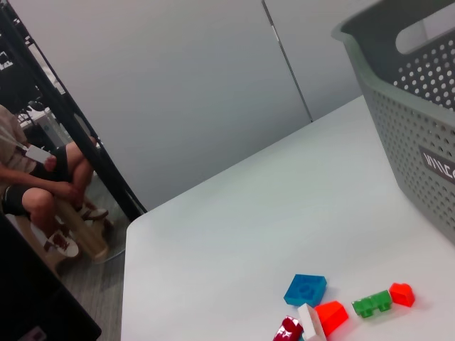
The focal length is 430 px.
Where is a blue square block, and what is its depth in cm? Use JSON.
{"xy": [306, 290], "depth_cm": 40.0}
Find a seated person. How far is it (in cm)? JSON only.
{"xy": [42, 178], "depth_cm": 211.4}
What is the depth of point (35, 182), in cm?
203.6
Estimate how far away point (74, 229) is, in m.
2.146
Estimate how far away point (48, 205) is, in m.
1.991
